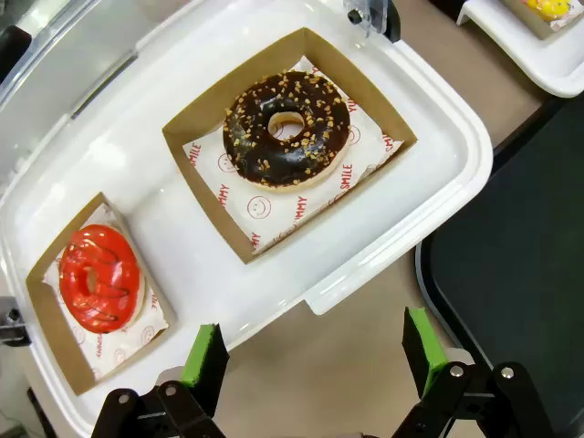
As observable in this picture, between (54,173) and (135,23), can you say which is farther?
(54,173)

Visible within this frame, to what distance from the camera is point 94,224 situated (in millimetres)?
255

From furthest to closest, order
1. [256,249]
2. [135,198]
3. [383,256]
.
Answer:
[135,198]
[256,249]
[383,256]

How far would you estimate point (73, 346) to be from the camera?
261mm

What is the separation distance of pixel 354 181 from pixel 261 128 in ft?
0.251

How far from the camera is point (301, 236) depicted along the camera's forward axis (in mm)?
241

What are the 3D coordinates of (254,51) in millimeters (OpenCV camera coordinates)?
(-41, -168, 267)

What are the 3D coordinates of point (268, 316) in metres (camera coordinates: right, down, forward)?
(-0.022, 0.059, 0.239)

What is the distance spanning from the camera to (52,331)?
25.2 cm

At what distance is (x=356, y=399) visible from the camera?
22.8 centimetres

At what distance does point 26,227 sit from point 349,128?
0.374 metres

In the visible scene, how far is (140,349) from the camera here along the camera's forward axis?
246 millimetres

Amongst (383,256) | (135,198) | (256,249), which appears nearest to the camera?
(383,256)

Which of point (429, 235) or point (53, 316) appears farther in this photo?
point (53, 316)

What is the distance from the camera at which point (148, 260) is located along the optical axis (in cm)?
26.2

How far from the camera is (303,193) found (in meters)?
0.242

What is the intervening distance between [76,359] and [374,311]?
282 mm

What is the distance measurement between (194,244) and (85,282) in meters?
0.103

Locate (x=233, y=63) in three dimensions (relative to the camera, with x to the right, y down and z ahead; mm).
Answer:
(-60, -158, 269)

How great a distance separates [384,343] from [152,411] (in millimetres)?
180

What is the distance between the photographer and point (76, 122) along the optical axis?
285mm

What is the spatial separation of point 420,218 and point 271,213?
0.351ft
